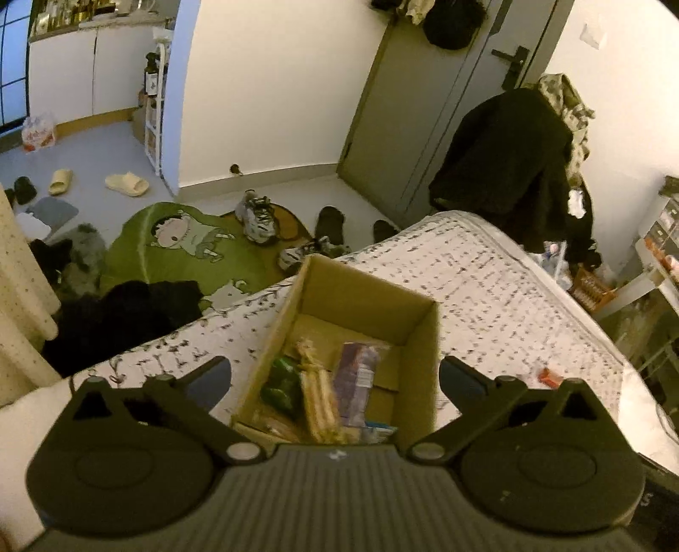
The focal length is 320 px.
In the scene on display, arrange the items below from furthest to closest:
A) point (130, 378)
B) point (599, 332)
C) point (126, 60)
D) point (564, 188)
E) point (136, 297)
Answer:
point (126, 60) > point (136, 297) > point (564, 188) > point (599, 332) > point (130, 378)

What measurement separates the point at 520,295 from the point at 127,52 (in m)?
2.391

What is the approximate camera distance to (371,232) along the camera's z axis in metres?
1.419

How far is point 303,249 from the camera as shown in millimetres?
1088

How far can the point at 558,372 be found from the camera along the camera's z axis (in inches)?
17.34

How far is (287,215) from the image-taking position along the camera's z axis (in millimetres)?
1306

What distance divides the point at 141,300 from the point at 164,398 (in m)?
0.818

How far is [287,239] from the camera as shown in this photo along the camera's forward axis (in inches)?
47.03

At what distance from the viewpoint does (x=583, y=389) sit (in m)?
0.071

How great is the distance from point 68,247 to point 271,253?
0.782 m

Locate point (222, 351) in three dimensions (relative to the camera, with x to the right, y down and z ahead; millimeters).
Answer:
(-125, 73, 324)

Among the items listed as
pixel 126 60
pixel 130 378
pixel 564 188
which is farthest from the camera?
pixel 126 60

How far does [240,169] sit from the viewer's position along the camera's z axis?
4.247ft

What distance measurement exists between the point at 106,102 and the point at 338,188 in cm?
171.4

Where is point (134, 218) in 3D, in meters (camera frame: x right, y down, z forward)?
(-0.784, -0.256, 1.026)

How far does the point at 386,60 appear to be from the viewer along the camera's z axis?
1.248 m

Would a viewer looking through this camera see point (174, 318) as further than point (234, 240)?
No

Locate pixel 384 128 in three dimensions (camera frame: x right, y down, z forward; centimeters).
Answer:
(23.3, -76.6, 141.5)

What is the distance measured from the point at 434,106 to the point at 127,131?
1.749 m

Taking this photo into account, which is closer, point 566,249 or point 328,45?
point 566,249

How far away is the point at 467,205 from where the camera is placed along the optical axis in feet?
2.448

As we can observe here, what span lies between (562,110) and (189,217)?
52.10 inches

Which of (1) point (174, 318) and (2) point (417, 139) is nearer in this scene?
(1) point (174, 318)
